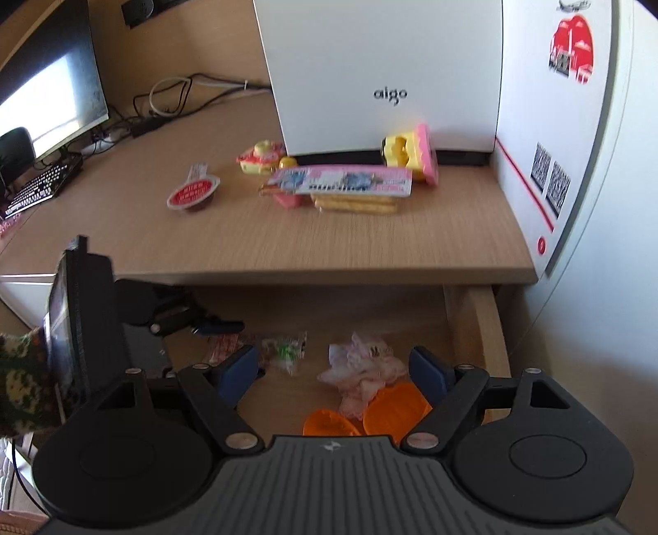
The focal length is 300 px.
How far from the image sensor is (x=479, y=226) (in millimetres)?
215

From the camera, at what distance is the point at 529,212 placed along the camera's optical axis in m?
0.192

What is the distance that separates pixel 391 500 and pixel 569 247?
0.181 meters

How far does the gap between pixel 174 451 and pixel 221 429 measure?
13 millimetres

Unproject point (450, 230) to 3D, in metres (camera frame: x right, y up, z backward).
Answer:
(0.085, 0.030, -0.218)

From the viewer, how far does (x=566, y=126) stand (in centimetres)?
12.3

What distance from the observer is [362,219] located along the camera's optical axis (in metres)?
0.239

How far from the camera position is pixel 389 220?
0.234m

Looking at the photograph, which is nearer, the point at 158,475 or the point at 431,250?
the point at 158,475

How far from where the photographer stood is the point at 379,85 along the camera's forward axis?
0.759 ft

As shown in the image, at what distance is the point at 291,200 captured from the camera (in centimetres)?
25.3

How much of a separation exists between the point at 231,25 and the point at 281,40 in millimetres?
486

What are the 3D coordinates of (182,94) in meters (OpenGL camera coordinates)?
(-0.366, 0.424, -0.599)

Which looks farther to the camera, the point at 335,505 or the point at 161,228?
the point at 161,228

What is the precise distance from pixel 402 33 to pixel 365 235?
17.0 centimetres

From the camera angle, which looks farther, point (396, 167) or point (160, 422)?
point (396, 167)

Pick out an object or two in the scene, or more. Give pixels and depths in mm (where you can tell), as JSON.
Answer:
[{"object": "cloth", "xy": [362, 371]}, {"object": "desk", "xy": [288, 243], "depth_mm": 236}, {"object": "packet", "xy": [284, 350]}, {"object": "monitor", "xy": [49, 95]}, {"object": "white box", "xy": [383, 74], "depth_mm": 223}, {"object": "small red-yellow toy", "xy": [263, 159], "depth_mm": 300}]

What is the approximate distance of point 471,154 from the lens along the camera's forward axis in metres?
0.266
